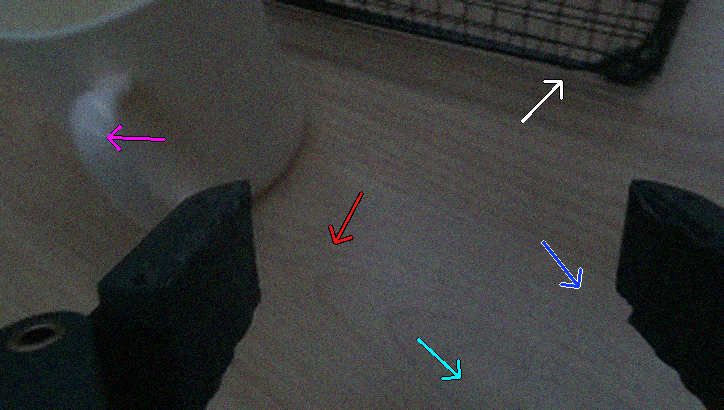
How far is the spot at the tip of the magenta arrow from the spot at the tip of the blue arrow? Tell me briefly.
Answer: About 142 millimetres, straight-line.
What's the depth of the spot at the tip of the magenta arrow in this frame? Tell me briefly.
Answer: That's 135 millimetres.
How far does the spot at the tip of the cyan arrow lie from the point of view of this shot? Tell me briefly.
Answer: 158 millimetres, roughly.
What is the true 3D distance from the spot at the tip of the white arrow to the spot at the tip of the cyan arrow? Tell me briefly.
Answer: Straight line: 130 millimetres.
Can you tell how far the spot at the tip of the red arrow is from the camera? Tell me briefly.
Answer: That's 193 millimetres.
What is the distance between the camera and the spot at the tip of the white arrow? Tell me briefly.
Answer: I'd say 216 millimetres.
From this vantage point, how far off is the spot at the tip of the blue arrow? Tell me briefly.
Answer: That's 165 millimetres.
